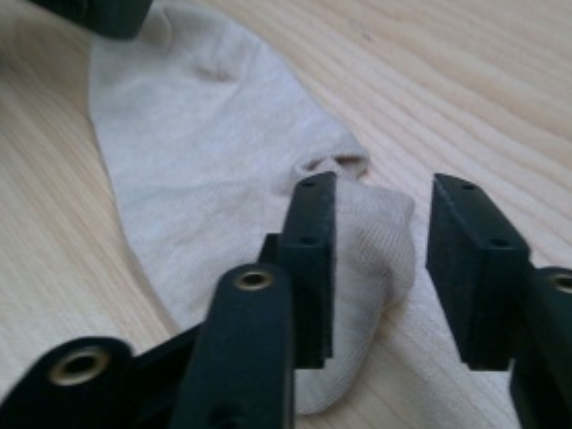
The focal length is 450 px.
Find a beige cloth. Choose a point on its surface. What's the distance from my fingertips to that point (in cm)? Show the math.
Where the fingertips would meet: at (381, 221), depth ≈ 11.2 cm
Beige cloth: at (217, 133), depth ≈ 17.0 cm
Forward = object depth - fingertip depth = 17.0 - 11.2 = 5.8 cm
Right of the fingertips ≈ -5.7 cm
Down from the fingertips ≈ -3.0 cm
Distance = sqrt(forward^2 + right^2 + down^2) = sqrt(5.8^2 + (-5.7)^2 + (-3.0)^2) = 8.7 cm
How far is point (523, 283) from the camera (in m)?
0.072
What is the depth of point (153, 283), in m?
0.131
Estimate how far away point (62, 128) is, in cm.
18.4
